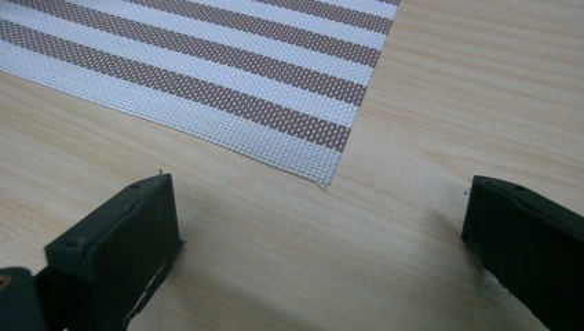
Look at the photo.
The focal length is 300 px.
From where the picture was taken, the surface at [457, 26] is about 6in away.
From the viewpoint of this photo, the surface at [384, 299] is 3in away.
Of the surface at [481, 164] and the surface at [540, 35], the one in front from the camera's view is the surface at [481, 164].
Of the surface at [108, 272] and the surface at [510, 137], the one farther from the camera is the surface at [510, 137].
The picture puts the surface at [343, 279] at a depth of 4in.
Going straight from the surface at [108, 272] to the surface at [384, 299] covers 3in.
